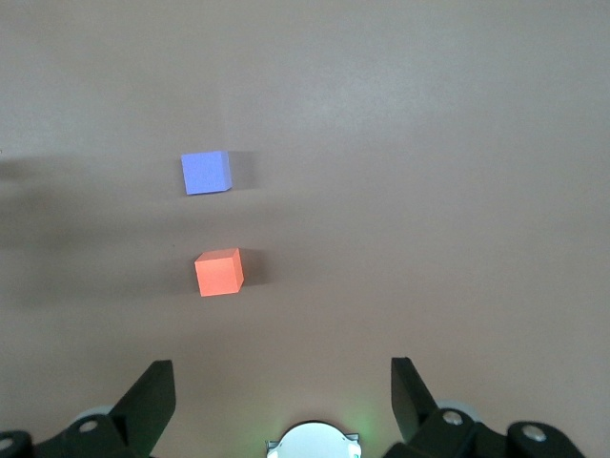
| the blue block at 206,171_width (cm) | 6.8 |
| the blue block at 206,171 depth from viewpoint (cm) | 55.2 |
| dist the orange block at 219,271 to the blue block at 206,171 (cm) | 15.8 |
